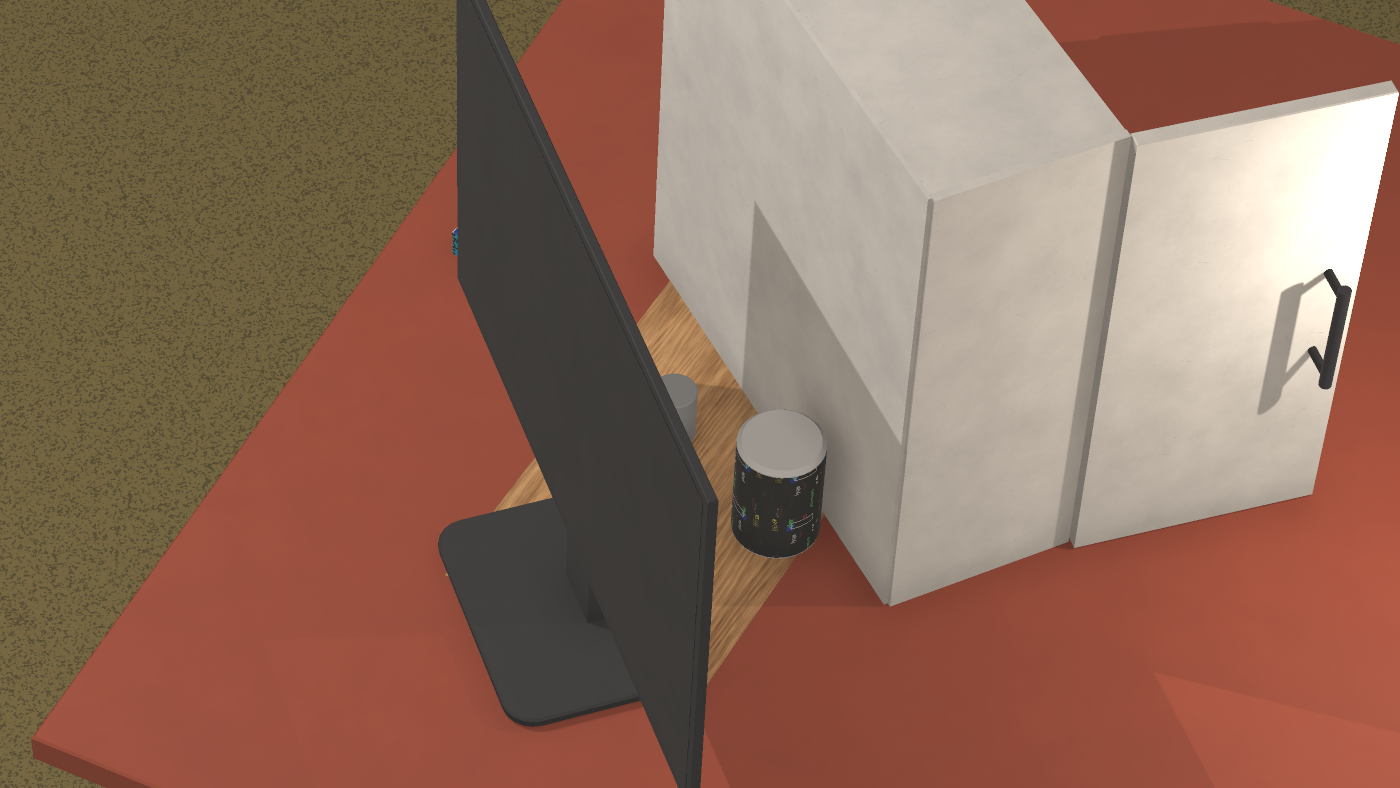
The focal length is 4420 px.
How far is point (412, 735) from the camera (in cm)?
351.0
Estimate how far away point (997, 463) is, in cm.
354.3
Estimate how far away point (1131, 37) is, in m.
4.08
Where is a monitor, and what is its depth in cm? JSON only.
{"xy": [596, 437], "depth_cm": 335.5}
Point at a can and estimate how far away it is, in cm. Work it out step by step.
Location: (778, 483)
Opposite edges: (774, 557), (783, 409)
Size in pixels = sqrt((783 - 774)^2 + (557 - 409)^2) = 148 px
Real size: about 12.5 cm
Distance from the camera = focal length * real size / size in pixels = 4420 * 12.5 / 148 = 373.3 cm
